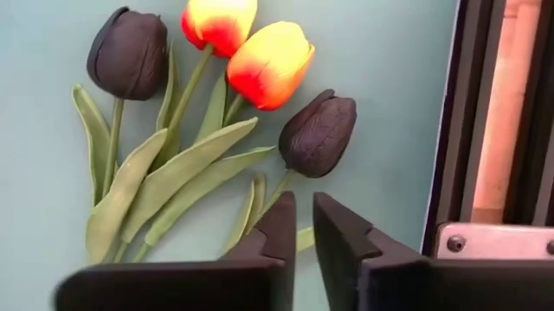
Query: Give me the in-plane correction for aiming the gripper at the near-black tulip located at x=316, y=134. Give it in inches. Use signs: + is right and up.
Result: [+0.3, +0.6]
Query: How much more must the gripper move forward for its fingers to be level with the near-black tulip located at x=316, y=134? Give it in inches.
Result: 1.7
